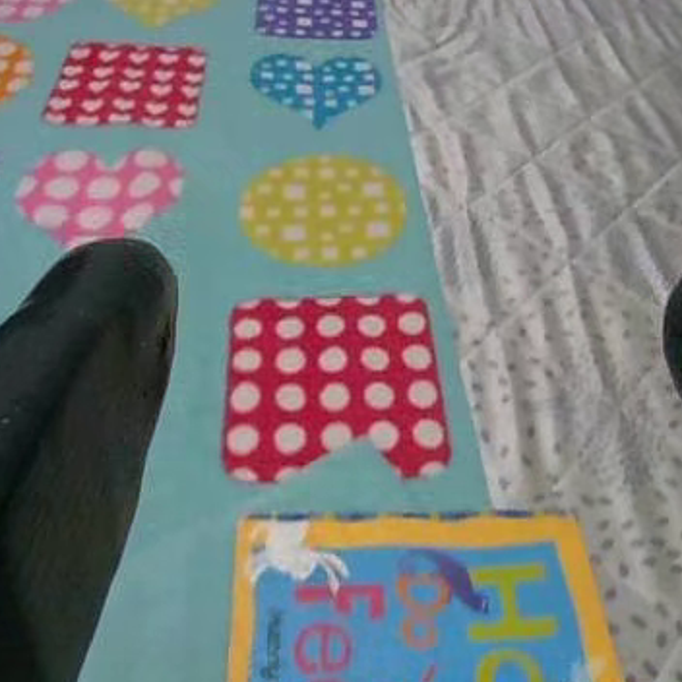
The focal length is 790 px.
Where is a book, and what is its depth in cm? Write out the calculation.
Location: (421, 626)
Edges: (235, 611), (603, 611)
Span in pixels = 603 - 235 = 368 px
True span ≈ 18.0 cm
Depth = focal length × true span / span in pixels = 790 × 18.0 / 368 = 38.6 cm
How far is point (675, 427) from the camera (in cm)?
49.3
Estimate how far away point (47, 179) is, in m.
0.614
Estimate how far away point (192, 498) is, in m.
0.422
